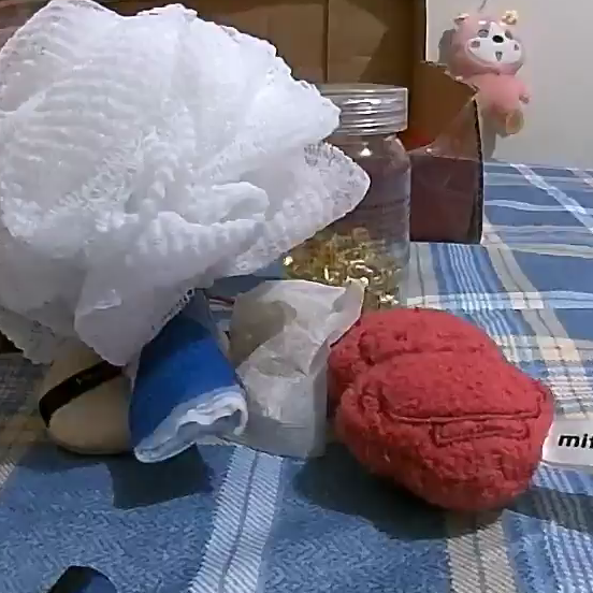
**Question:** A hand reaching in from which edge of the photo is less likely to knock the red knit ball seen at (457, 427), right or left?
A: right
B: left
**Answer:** B

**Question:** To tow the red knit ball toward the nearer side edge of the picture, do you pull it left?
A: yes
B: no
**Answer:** B

